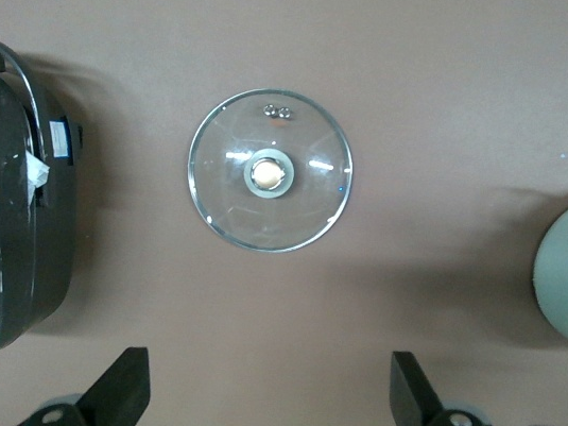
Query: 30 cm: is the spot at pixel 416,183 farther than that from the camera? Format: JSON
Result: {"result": true}
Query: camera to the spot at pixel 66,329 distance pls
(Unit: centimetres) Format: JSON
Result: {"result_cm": 65.1}
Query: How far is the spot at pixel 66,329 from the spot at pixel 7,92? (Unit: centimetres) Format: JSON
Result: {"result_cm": 37.0}
